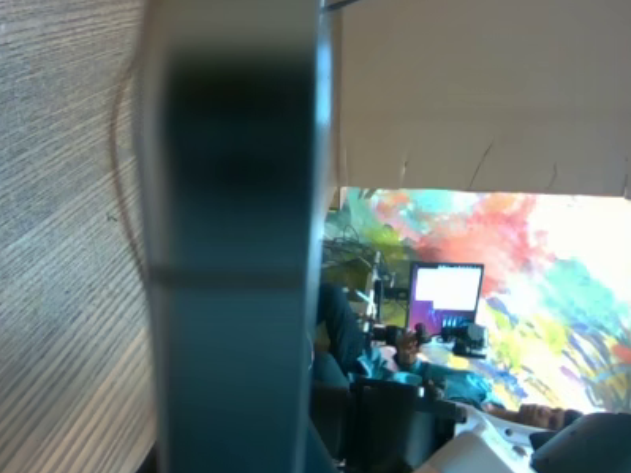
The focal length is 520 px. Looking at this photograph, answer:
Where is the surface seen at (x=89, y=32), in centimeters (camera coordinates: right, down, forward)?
(-8.6, -7.8, 18.3)

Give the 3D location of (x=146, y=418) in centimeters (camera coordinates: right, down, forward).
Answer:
(-2.4, 2.6, 7.2)

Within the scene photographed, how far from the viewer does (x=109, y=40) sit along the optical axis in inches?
7.73

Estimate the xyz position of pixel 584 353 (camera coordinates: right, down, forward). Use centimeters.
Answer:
(125.5, 55.0, 262.0)

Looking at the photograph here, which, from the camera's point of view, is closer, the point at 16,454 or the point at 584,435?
the point at 16,454

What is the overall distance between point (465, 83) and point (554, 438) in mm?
678

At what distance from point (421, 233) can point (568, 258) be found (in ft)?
2.12

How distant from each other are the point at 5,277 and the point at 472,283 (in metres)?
2.52

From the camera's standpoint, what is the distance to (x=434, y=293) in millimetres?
2557

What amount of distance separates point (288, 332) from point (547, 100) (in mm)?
864

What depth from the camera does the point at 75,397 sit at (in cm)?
19.7

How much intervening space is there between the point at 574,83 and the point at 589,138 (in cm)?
9.1

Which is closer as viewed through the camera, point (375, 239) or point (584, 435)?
point (584, 435)

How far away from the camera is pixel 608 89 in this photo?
0.79 m

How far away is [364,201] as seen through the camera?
2.57 m

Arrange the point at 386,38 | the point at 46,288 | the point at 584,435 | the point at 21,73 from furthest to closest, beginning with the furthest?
the point at 386,38 → the point at 584,435 → the point at 46,288 → the point at 21,73

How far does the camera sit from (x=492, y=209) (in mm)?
2484

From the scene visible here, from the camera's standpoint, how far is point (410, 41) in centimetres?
79.8

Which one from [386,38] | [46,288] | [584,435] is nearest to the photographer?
[46,288]

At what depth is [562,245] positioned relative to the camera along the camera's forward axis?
8.116ft

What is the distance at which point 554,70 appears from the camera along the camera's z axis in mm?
790

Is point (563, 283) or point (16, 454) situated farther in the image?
point (563, 283)

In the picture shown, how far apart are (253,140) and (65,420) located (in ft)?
0.64
